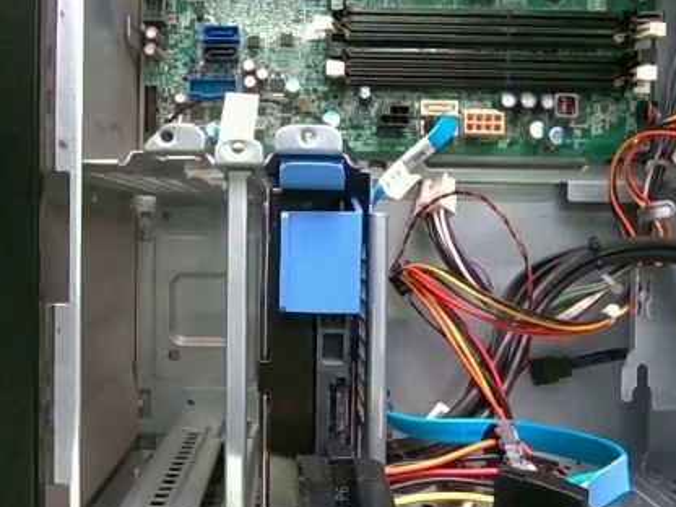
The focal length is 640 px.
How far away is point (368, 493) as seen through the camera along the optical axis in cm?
13.1

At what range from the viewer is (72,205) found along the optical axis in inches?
6.02

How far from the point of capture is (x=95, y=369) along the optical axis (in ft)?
0.783

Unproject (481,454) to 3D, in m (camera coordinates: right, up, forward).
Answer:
(0.039, -0.054, 0.178)

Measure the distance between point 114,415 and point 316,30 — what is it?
0.617 ft

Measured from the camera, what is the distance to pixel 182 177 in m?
0.218

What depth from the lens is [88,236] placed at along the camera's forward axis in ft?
0.770

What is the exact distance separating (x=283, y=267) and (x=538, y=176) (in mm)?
200

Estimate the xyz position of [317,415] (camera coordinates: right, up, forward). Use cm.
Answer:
(-0.6, -4.3, 17.3)

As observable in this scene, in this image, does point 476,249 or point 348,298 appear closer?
point 348,298

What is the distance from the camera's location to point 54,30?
0.492 feet

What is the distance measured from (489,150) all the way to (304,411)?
18.8 cm

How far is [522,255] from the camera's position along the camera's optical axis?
325mm

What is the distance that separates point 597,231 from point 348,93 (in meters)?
0.143

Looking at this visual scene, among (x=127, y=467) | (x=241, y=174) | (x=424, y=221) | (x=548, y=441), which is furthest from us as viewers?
(x=424, y=221)

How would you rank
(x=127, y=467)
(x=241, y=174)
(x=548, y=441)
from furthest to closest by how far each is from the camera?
(x=127, y=467), (x=548, y=441), (x=241, y=174)

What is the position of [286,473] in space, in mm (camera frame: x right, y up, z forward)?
(-14, -59, 173)

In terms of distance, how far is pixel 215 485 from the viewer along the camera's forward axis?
24.4cm

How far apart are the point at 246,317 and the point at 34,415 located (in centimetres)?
5.6

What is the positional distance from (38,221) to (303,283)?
0.066m

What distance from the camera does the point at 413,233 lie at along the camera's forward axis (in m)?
0.320

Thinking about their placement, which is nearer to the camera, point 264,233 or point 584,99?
point 264,233

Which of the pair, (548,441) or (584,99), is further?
(584,99)
